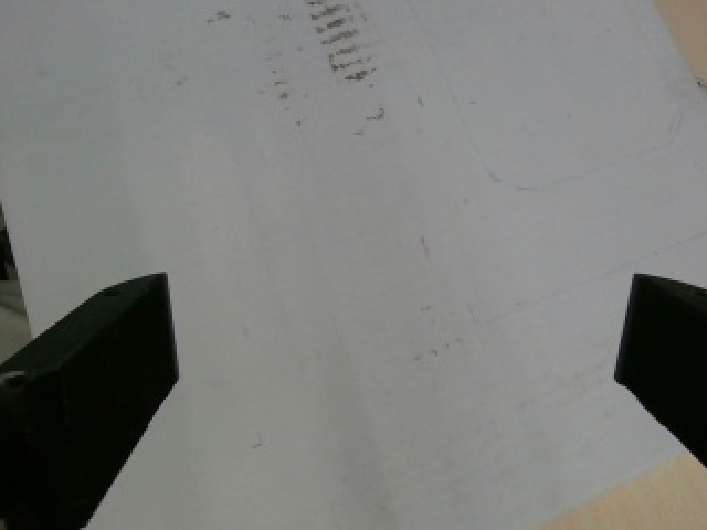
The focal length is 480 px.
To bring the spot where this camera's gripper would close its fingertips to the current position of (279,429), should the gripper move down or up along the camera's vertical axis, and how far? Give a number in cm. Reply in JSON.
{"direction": "down", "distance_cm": 8.8}

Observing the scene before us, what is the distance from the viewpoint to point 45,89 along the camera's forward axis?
0.991 ft

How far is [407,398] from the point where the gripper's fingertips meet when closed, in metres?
0.198

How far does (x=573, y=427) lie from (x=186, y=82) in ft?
1.109

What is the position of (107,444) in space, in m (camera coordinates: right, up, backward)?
(-0.038, -0.028, -0.072)

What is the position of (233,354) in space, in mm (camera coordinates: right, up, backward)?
(-72, -53, -285)

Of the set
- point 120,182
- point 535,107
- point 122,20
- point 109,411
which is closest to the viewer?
point 109,411

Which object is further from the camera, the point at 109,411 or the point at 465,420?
the point at 465,420

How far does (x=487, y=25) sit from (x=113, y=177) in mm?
289

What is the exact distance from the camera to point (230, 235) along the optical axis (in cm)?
29.9

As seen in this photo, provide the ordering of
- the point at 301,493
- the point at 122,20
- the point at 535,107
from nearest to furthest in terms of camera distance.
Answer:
the point at 301,493, the point at 122,20, the point at 535,107

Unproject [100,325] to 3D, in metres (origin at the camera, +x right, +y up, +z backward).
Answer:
(-0.039, -0.009, -0.073)

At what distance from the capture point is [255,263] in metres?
0.298

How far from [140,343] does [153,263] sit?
0.734 ft

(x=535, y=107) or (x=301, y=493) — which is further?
(x=535, y=107)

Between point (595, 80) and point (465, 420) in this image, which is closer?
point (465, 420)

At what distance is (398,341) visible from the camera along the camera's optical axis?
11.87 inches

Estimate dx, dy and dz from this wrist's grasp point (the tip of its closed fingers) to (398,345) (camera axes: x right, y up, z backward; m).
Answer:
(0.020, -0.042, -0.188)

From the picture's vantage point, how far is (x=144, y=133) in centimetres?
30.5

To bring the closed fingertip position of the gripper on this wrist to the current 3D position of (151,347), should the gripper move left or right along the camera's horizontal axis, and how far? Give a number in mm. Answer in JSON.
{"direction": "left", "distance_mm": 44}

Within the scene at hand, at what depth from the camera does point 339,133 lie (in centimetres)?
32.5

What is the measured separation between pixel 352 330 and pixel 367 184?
0.097m

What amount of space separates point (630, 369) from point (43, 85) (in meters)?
0.355

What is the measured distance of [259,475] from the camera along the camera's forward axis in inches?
10.76

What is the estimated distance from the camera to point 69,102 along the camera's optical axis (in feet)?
0.992

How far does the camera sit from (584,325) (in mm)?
323

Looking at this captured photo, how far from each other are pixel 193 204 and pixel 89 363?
24.5cm
